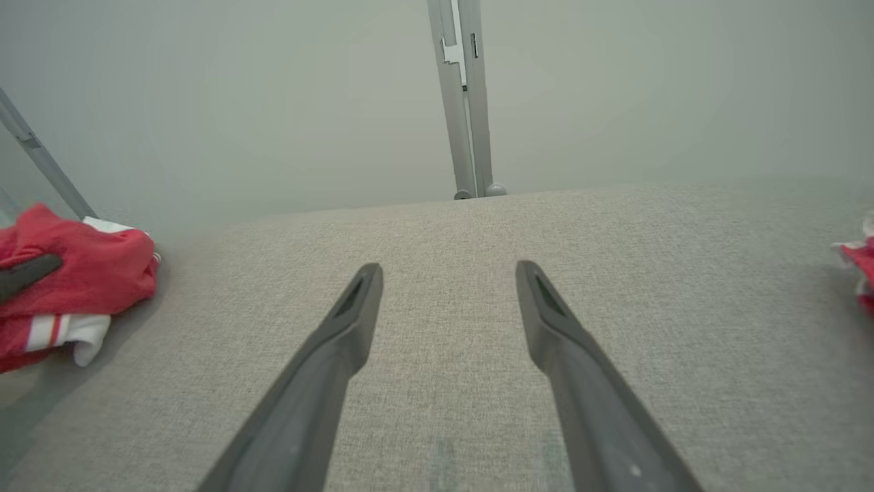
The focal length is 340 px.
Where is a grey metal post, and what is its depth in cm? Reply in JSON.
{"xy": [464, 102], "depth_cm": 58.7}
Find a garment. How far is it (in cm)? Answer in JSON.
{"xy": [82, 272], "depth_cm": 23.3}
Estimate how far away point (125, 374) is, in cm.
22.7
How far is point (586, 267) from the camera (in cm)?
24.0
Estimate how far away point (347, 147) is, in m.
0.658
